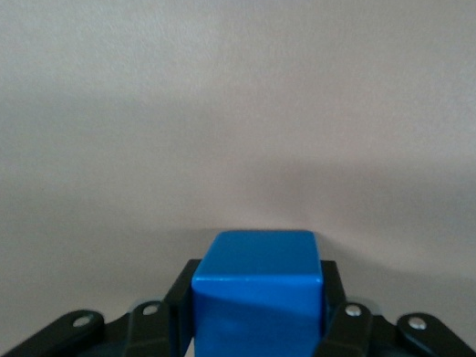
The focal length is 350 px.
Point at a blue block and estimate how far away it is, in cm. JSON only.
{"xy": [258, 282], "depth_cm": 12.4}
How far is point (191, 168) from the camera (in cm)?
17.6
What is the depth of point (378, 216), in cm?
17.5
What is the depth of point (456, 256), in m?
0.176
